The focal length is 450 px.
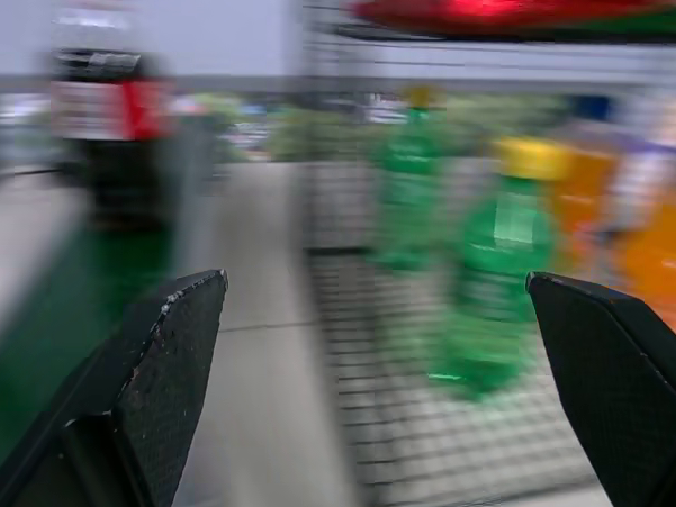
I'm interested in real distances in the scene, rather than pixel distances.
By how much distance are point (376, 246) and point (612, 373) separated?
1.127 feet

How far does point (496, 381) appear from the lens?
0.271 m

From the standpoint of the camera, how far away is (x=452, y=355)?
0.268 m

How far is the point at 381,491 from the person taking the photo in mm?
214

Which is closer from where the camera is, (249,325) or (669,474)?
(669,474)

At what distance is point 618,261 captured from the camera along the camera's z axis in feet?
1.005

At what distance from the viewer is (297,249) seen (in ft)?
1.394

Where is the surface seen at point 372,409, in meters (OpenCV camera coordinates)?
(0.021, 0.092, 0.262)

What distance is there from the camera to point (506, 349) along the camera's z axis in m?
0.254

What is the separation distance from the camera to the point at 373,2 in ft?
0.725

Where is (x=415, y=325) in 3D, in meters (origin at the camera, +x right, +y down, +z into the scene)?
(0.059, 0.055, 0.341)

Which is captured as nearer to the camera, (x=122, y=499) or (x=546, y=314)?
(x=122, y=499)

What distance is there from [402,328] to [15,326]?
0.240m

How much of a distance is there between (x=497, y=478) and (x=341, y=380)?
10.3 centimetres

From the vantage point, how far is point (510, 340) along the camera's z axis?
0.251m

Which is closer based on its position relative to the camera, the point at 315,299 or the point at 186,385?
the point at 186,385

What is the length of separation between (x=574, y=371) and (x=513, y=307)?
164 mm
